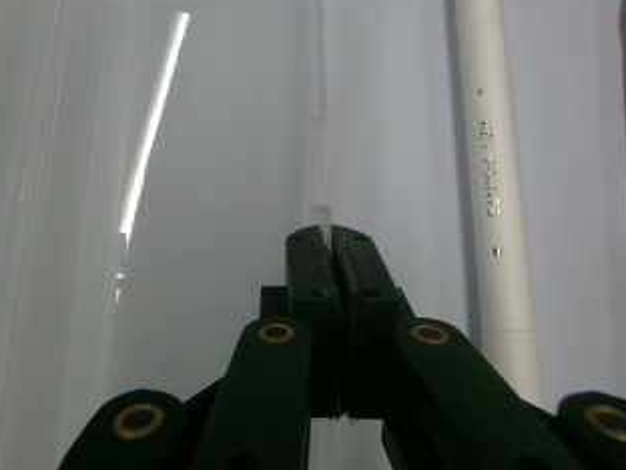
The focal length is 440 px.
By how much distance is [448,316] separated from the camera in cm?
12.6

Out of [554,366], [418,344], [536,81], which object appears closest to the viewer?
[418,344]

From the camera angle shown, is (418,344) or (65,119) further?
(65,119)

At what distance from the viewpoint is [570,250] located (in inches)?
5.05

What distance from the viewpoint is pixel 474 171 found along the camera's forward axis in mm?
128

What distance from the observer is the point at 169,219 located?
137 millimetres

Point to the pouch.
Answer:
[324, 213]

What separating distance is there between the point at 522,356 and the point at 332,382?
6.4 cm

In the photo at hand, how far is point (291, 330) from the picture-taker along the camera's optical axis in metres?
0.072

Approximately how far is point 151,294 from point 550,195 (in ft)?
0.404

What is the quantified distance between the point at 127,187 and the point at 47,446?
8.1cm

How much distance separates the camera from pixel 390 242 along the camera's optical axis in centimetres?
13.1

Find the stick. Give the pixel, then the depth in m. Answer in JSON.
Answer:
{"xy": [490, 181], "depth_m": 0.124}

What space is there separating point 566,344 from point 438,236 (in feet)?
0.146

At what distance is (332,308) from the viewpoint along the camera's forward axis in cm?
7.7

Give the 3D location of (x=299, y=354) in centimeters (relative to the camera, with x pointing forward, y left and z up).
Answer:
(6.5, 0.2, -1.8)

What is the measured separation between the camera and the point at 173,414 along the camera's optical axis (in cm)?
5.5

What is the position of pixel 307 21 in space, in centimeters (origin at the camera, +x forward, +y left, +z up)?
(15.2, 0.2, 7.5)

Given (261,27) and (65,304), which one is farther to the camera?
(261,27)
